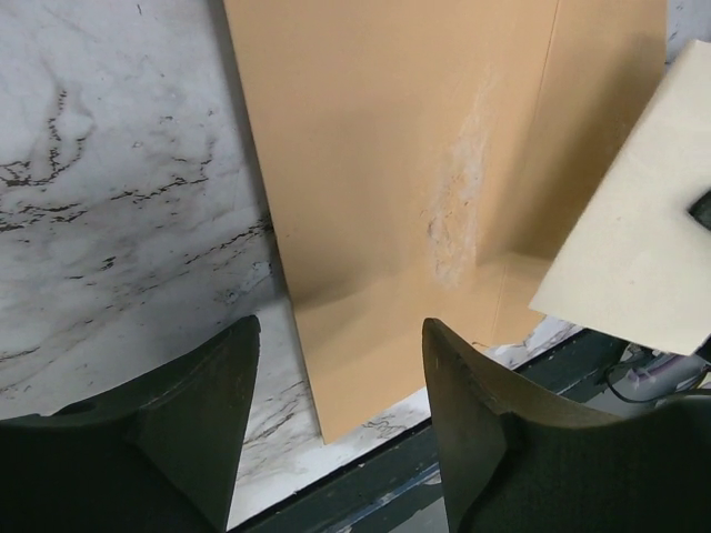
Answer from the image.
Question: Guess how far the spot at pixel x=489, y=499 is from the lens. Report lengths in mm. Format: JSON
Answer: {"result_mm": 74}

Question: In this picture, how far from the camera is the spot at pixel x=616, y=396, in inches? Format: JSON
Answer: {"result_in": 18.4}

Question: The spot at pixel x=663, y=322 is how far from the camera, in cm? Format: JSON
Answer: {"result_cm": 17.4}

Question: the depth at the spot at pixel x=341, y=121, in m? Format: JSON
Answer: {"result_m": 0.120}

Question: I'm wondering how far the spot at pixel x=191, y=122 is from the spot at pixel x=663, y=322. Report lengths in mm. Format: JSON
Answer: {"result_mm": 186}

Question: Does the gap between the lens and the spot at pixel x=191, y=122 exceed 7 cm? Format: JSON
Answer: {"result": true}

